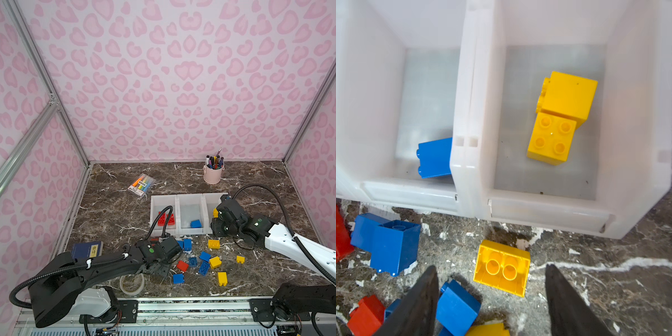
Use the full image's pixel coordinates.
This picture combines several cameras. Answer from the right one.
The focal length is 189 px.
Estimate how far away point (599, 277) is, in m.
0.18
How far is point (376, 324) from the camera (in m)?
0.20
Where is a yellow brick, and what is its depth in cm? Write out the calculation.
Location: (502, 267)
Edges: (477, 260), (527, 275)
Span in the image = sqrt((527 - 477)**2 + (275 - 260)**2) = 52 px
Actual span ~ 4.8 cm
Distance = focal length * actual span / span in the image = 189 * 4.8 / 52 = 17.4 cm
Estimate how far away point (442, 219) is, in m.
0.21
